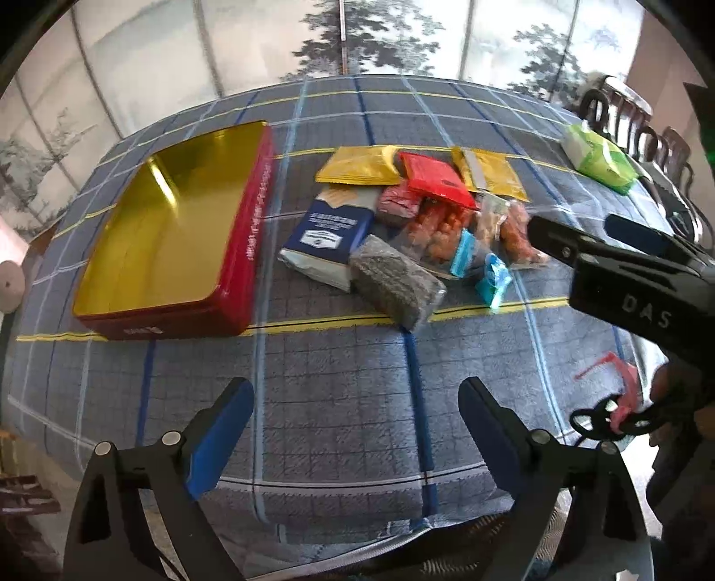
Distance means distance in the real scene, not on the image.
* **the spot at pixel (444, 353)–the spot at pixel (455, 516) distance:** 4 inches
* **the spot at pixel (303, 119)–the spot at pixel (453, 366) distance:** 15 inches
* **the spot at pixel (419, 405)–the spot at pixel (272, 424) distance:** 4 inches
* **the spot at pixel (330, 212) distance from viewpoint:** 9 inches
